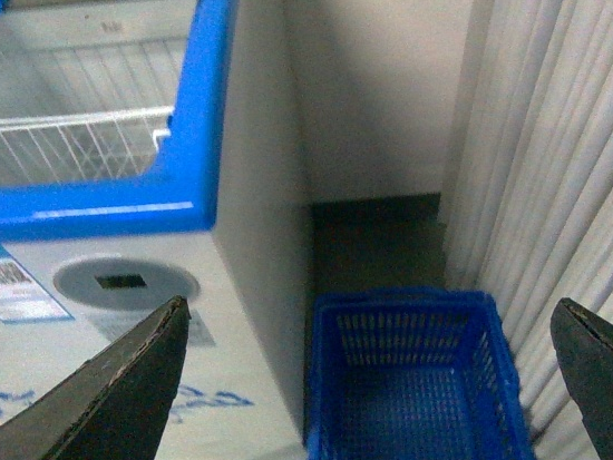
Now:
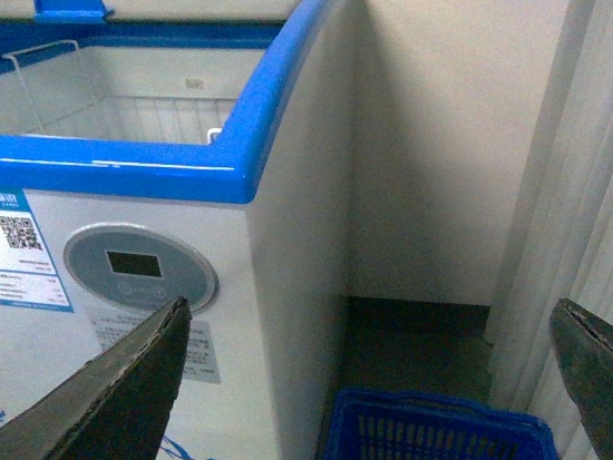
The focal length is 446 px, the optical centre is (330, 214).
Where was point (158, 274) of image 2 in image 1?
[144, 285]
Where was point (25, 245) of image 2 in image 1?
[14, 281]
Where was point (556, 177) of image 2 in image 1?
[489, 80]
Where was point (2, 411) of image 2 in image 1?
[30, 391]
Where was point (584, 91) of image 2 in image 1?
out of view
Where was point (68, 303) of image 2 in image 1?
[68, 314]
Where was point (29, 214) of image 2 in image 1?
[11, 259]
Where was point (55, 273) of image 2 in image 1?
[49, 296]
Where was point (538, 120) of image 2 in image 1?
[471, 16]
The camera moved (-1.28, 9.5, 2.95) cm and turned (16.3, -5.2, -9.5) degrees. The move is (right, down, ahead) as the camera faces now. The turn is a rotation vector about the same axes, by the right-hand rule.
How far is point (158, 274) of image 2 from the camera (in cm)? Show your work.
In image 1: (144, 285)
Lens distortion: small
With the camera's turn undone = (144, 285) rotated by (-16.3, 5.2, 9.5) degrees = (157, 388)
Shift in y = 388 − 274 = 114 px
Pixels from centre = 388 − 214 = 174 px
Depth = (focal length × move down − pixels from centre × move ahead) / shift = (446 × 9.5 − 174 × 2.95) / 114 = (4237 − 513.3) / 114 = 3723.7 / 114 = 32.7 cm
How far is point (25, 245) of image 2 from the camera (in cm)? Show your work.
In image 1: (14, 281)
Lens distortion: small
With the camera's turn undone = (14, 281) rotated by (-16.3, 5.2, 9.5) degrees = (36, 359)
Shift in y = 359 − 245 = 114 px
Pixels from centre = 359 − 214 = 145 px
Depth = (focal length × move down − pixels from centre × move ahead) / shift = (446 × 9.5 − 145 × 2.95) / 114 = (4237 − 427.75) / 114 = 3809.25 / 114 = 33.4 cm
